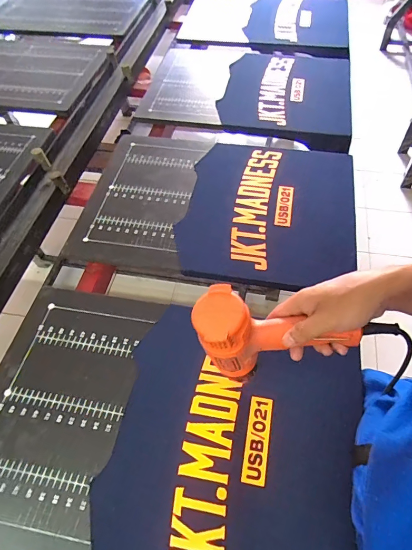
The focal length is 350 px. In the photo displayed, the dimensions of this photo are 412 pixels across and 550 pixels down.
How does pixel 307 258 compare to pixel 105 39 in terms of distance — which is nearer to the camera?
pixel 307 258

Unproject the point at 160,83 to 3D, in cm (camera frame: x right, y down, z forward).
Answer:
(-14.6, -61.7, 112.6)

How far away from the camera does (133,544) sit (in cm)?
46.2

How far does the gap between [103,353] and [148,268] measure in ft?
0.62

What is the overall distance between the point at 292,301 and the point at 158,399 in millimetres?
300

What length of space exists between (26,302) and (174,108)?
4.039 ft

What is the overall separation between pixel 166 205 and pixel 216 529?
1.995 ft

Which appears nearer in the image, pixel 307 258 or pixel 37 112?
pixel 307 258

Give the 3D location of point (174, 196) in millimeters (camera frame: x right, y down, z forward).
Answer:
(-72, -182, 814)

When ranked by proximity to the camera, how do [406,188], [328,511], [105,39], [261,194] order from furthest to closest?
[406,188] → [105,39] → [261,194] → [328,511]

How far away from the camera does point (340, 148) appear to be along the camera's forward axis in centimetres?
94.3

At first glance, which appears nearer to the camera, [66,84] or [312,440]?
[312,440]

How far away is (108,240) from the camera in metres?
0.76

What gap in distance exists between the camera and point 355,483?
1.407 feet

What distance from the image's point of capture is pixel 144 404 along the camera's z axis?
1.840 feet

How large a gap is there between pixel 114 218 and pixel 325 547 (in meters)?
0.69

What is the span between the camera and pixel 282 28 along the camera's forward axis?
62.77 inches

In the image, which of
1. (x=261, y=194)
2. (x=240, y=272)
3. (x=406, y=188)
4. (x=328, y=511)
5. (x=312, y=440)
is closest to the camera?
(x=328, y=511)

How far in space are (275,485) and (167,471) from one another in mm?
155

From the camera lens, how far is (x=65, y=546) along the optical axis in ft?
1.54

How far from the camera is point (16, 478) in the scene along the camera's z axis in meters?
0.52

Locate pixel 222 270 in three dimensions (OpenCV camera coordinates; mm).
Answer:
(33, -9, 699)

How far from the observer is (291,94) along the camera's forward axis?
42.13 inches
